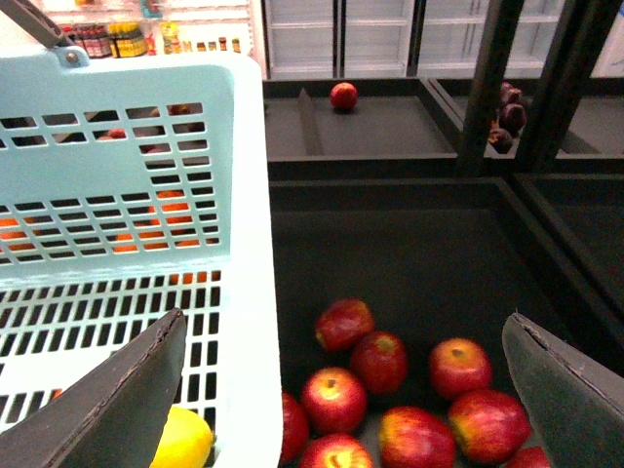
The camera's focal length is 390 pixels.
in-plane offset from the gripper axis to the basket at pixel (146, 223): Left 164 mm, down 100 mm.
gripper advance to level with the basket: 245 mm.
